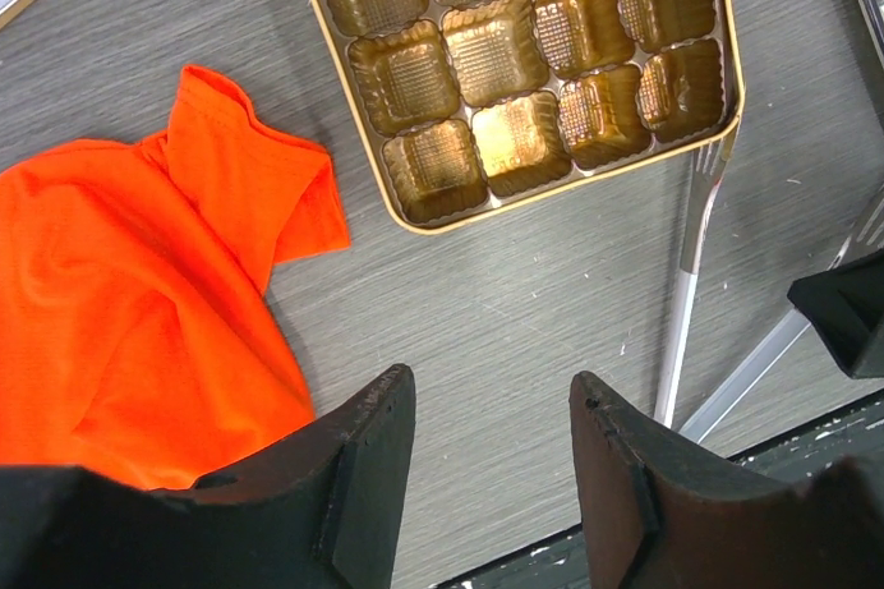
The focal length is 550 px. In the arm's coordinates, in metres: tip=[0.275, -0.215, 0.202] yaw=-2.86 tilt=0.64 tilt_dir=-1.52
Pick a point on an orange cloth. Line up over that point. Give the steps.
Orange cloth: at (132, 380)
Where the gripper would land: (443, 262)
Offset right in the image ≈ -0.158 m
Offset up in the image ≈ -0.045 m
Image right, in the arm's axes = (cos(yaw), sin(yaw)) = (cos(-2.86), sin(-2.86)) = (-0.961, -0.278)
Image up, in the arm's axes = (-sin(yaw), cos(yaw)) = (0.278, -0.961)
Move = offset right × image right + offset up × image up = -0.158 × (-0.961, -0.278) + (-0.045) × (0.278, -0.961) = (0.139, 0.087) m
Goal = tip + move = (0.275, -0.215) + (0.139, 0.087) = (0.414, -0.128) m
Length of the move = √(0.139² + 0.087²) = 0.164 m
Lined up before moving (within 0.02 m)? 0.164 ≥ 0.02, so no
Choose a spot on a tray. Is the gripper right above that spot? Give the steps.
Tray: at (520, 96)
Where the gripper would land: (443, 262)
Offset right in the image ≈ 0.041 m
Offset up in the image ≈ 0.090 m
Image right, in the arm's axes = (cos(yaw), sin(yaw)) = (cos(-2.86), sin(-2.86)) = (-0.961, -0.278)
Image up, in the arm's axes = (-sin(yaw), cos(yaw)) = (0.278, -0.961)
Move = offset right × image right + offset up × image up = 0.041 × (-0.961, -0.278) + 0.090 × (0.278, -0.961) = (-0.014, -0.098) m
Goal = tip + move = (0.275, -0.215) + (-0.014, -0.098) = (0.261, -0.313) m
Length of the move = √((-0.014)² + (-0.098)²) = 0.099 m
Lined up (within 0.02 m)? 0.099 ≥ 0.02, so no
